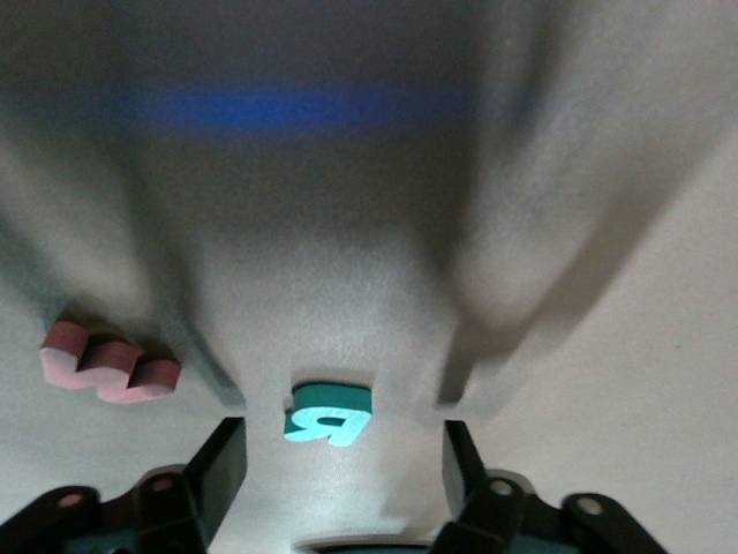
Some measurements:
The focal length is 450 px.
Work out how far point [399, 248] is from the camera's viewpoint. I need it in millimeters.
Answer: 93 millimeters
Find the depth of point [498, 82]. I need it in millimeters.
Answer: 64 millimeters
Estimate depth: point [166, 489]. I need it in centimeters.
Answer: 10.8 centimeters
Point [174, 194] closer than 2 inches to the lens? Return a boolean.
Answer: false
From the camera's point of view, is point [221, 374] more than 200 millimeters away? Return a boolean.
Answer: false
